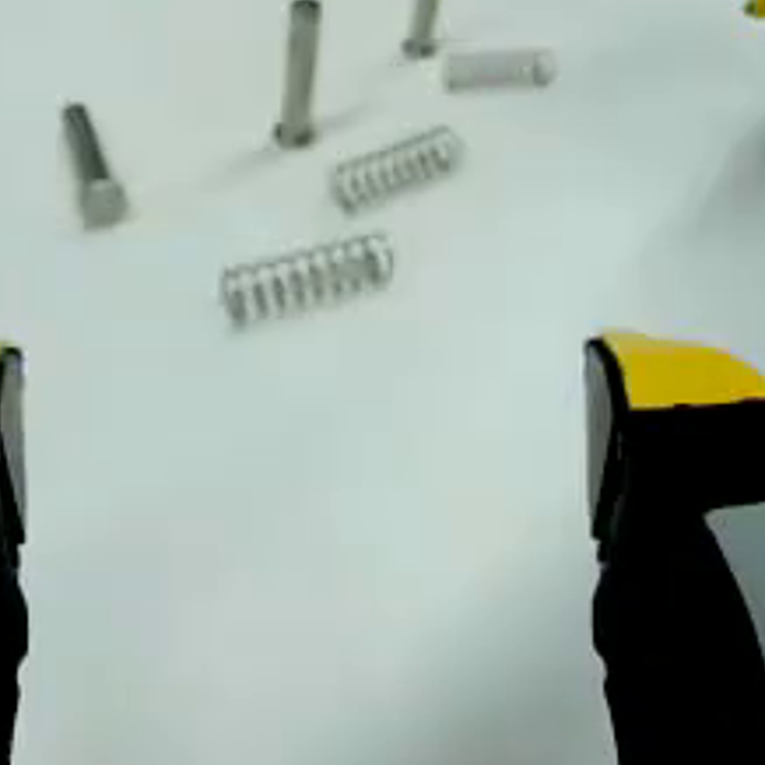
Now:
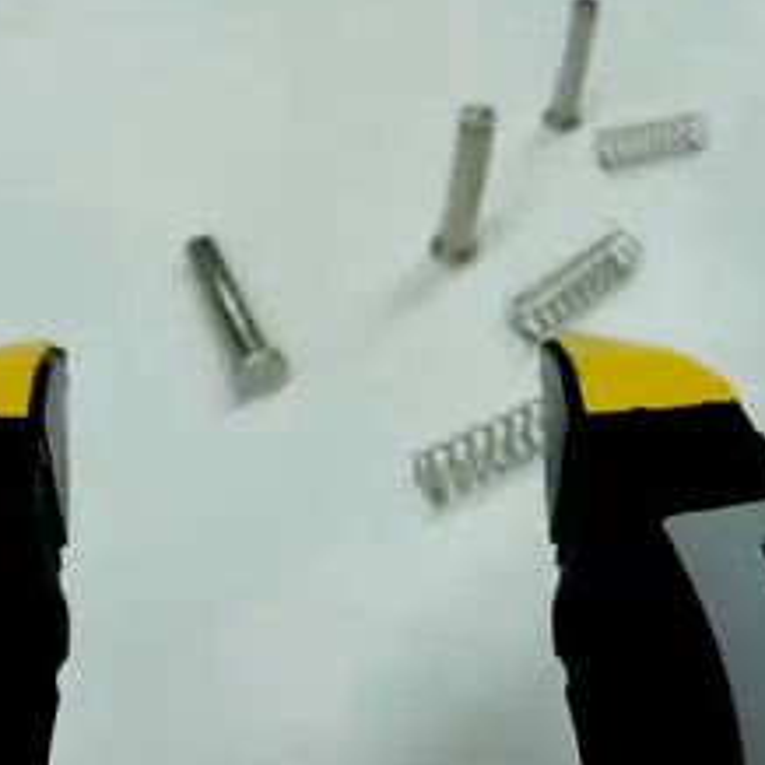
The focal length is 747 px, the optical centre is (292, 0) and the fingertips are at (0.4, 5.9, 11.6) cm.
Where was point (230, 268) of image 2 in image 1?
[94, 128]
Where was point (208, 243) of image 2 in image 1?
[80, 110]
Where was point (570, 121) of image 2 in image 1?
[426, 49]
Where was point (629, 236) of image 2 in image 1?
[453, 134]
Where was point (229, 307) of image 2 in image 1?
[89, 153]
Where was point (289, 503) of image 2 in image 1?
[113, 308]
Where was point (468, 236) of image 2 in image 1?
[304, 121]
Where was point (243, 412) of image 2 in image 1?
[91, 236]
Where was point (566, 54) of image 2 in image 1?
out of view
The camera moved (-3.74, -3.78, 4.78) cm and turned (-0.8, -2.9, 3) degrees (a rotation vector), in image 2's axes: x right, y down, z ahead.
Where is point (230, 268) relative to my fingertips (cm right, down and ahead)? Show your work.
In image 1: (94, 128)
Lens distortion: small
Without the rotation = (94, 128) rotated by (0.8, 2.9, -3) degrees = (141, 125)
Disparity in y = 125 - 268 = -143 px
Pixels from centre = 125 - 0 = 125 px
Depth = (focal length × move down - pixels from centre × move ahead) / disparity = (747 × (-3.78) - 125 × 4.78) / (-143) = (-2823.66 - 597.5) / (-143) = -3421.16 / (-143) = 23.9 cm
Right of the camera ≈ -2.1 cm
Down from the camera ≈ 9.0 cm
From the fingertips = (right, down, depth) - fingertips = (-2.1, 9.0, 23.9) - (0.4, 5.9, 11.6) = (-2.5, 3.1, 12.3) cm
Would closing now pinch that exact spot? no
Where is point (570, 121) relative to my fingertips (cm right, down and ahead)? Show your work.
In image 1: (426, 49)
Lens distortion: too large to triangulate
Estimated depth ≈ 30.3 cm
Right of the camera ≈ 11.9 cm
Down from the camera ≈ 5.2 cm
From the fingertips = (right, down, depth) - fingertips = (11.9, 5.2, 30.3) - (0.4, 5.9, 11.6) = (11.5, -0.7, 18.7) cm
Would closing now pinch that exact spot? no
